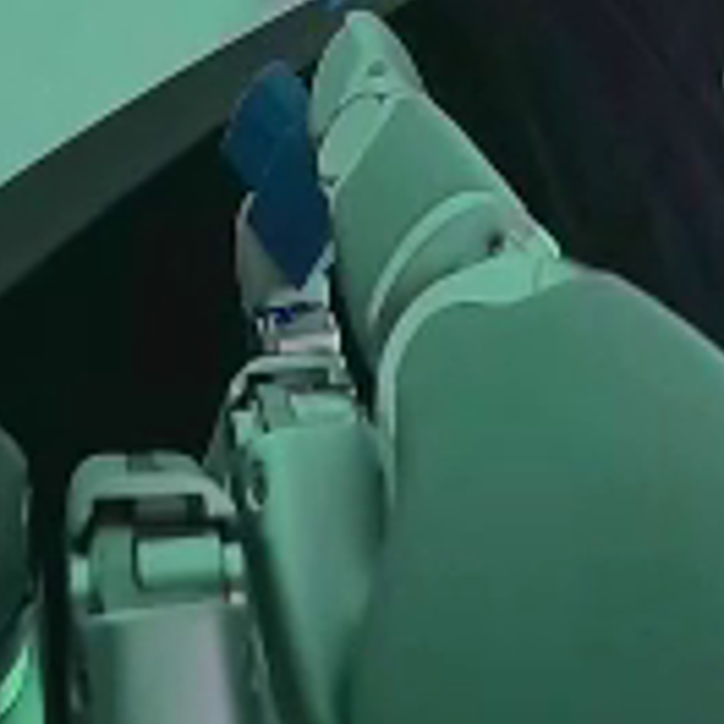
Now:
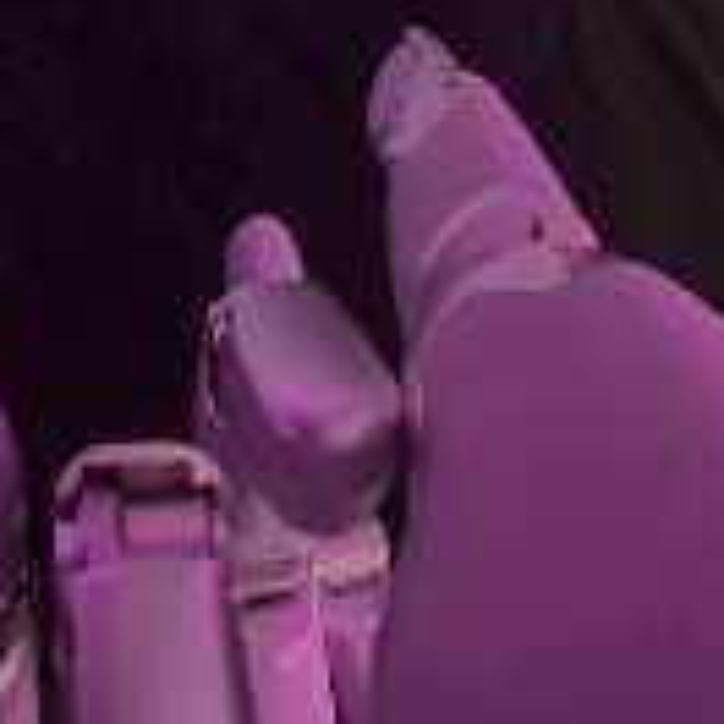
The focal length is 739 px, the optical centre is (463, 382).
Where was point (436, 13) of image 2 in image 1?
hidden
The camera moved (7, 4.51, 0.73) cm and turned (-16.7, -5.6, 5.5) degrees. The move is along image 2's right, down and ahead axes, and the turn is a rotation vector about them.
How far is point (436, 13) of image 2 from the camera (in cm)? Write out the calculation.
Same point in image 1: hidden, so can't triangulate
Depth by eye ≈ 67.8 cm
